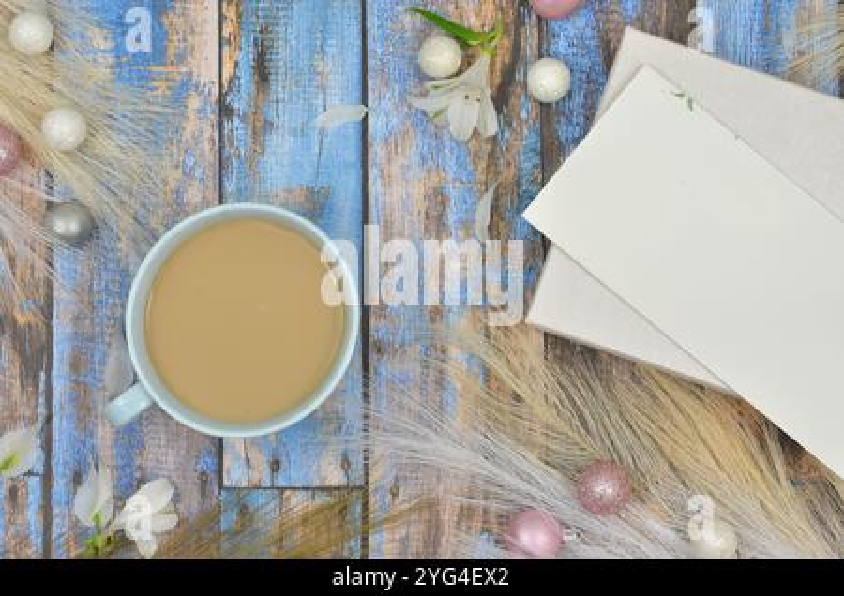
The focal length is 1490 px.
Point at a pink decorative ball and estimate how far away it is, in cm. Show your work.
Position in the image: (535, 535)
Opposite edges: (507, 533), (563, 538)
Size in pixels = √((563 − 507)² + (538 − 533)²) = 56 px
Actual size ≈ 2.4 cm
Depth = focal length × actual size ÷ size in pixels = 1490 × 2.4 ÷ 56 = 63.9 cm
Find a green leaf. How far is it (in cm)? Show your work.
Position in the image: (462, 29)
Opposite edges: (411, 10), (497, 40)
Size in pixels = √((497 − 411)² + (40 − 10)²) = 91 px
Actual size ≈ 3.9 cm
Depth = focal length × actual size ÷ size in pixels = 1490 × 3.9 ÷ 91 = 63.9 cm
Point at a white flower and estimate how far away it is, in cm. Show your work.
Position in the image: (462, 102)
Opposite edges: (411, 104), (490, 100)
Size in pixels = √((490 − 411)² + (104 − 100)²) = 79 px
Actual size ≈ 3.4 cm
Depth = focal length × actual size ÷ size in pixels = 1490 × 3.4 ÷ 79 = 64.1 cm
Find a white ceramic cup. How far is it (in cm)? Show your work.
Position in the image: (137, 338)
Opposite edges: (109, 420), (332, 242)
Size in pixels = √((332 − 109)² + (420 − 242)²) = 285 px
Actual size ≈ 11.6 cm
Depth = focal length × actual size ÷ size in pixels = 1490 × 11.6 ÷ 285 = 60.6 cm
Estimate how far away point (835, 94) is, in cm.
65.4
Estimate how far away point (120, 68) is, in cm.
65.1
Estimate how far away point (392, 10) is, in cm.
65.3
